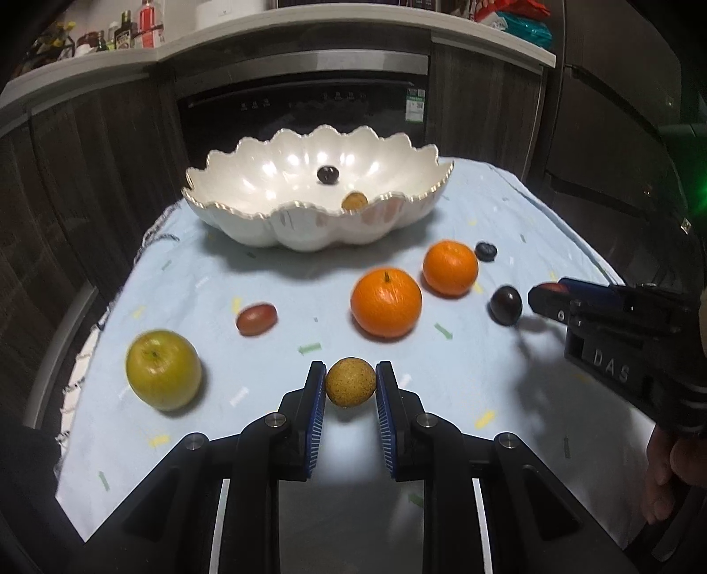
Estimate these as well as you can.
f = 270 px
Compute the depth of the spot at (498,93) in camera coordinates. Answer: About 433 mm.
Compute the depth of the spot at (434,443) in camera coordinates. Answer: About 64 mm.
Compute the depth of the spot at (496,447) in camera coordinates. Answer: About 61 mm.
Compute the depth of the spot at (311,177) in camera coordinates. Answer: About 343 mm.
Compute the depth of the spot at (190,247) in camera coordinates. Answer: About 248 mm.
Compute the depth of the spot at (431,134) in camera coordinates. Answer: About 536 mm.
